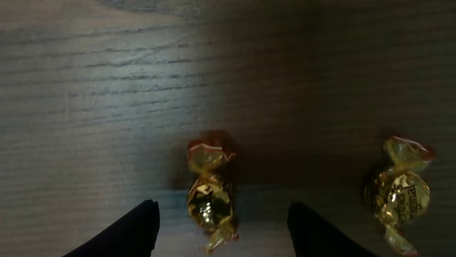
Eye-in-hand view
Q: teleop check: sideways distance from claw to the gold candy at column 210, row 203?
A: 0.3 inches left
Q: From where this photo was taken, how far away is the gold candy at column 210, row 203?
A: 3.8 inches
